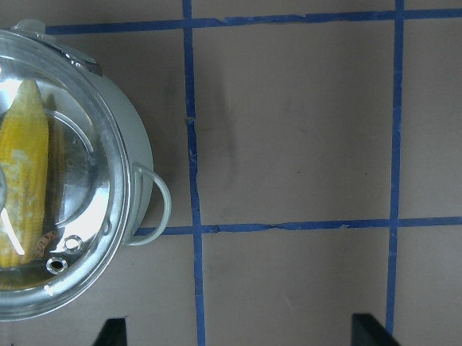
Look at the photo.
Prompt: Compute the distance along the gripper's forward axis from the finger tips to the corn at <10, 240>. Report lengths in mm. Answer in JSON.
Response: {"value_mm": 177}

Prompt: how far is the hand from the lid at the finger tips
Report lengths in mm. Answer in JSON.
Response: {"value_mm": 271}

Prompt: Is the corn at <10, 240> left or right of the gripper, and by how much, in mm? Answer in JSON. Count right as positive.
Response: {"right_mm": -194}

